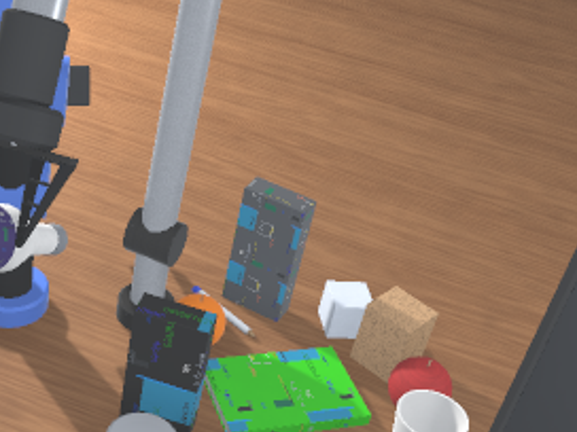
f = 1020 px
### Quick check: how far is the box near [268, 248] from the spot at [452, 322]? Reply in plain English.
The 3D distance between the box near [268, 248] and the spot at [452, 322] comes to 0.31 meters.

### Checking: how far is the spot at [315, 394] from my camera right now? Reply in plain English.
The depth of the spot at [315, 394] is 1.28 meters.

### Please report the distance between the lens and the box near [268, 248]. Reply in plain English.
The box near [268, 248] has a depth from the camera of 1.36 meters.

### Please give distance of the spot at [315, 394] from the spot at [251, 130]. Reply in plain English.
A string stretched from the spot at [315, 394] to the spot at [251, 130] would measure 0.68 meters.

### For this image, determine the depth of the spot at [469, 276]. Reply in plain English.
The spot at [469, 276] has a depth from the camera of 1.59 meters.

